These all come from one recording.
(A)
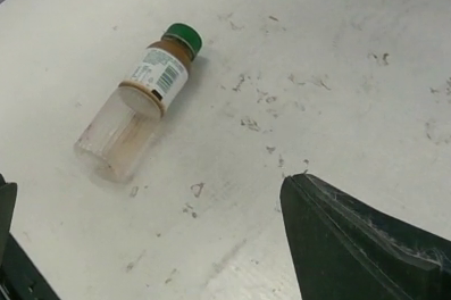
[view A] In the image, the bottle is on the left.
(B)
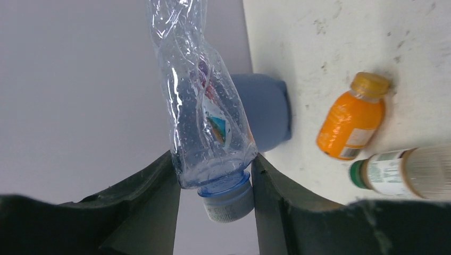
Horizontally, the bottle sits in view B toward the right.
